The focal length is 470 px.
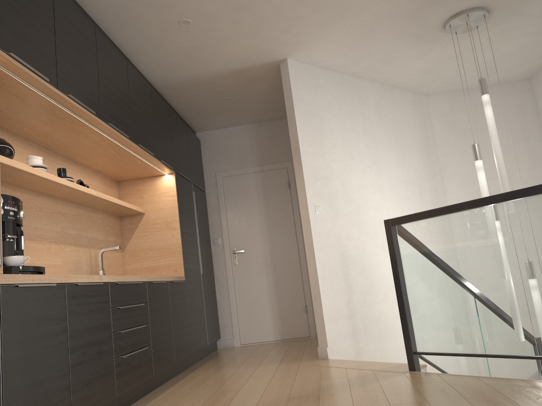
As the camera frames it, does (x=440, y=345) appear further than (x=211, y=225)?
No

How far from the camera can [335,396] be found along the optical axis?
2647 mm

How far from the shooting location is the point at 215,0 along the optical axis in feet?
11.0

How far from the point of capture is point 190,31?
3710mm

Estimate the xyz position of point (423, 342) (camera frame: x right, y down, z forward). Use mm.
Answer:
(978, 897, 3007)

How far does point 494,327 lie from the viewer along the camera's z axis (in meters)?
2.66

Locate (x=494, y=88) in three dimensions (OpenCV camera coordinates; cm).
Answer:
(270, -139, 568)

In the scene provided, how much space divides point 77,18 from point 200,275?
115 inches

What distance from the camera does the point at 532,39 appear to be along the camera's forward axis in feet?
15.1

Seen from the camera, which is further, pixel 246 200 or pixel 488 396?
pixel 246 200

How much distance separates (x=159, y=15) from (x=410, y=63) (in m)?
2.63

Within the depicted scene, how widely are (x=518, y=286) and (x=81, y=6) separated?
10.8 ft

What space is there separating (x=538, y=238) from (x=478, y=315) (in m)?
0.57

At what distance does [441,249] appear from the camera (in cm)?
292

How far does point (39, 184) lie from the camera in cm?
315

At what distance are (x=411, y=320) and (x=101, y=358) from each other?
1.95 m

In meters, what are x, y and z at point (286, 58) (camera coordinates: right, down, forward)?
(0.14, -1.34, 4.35)

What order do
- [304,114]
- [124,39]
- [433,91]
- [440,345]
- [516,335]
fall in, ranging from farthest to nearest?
[433,91], [304,114], [124,39], [440,345], [516,335]

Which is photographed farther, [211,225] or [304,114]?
[211,225]

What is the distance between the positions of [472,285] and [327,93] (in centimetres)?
249

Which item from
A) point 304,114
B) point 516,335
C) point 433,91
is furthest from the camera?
point 433,91

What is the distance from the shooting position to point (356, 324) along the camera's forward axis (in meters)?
4.17

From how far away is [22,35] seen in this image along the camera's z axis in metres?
2.39
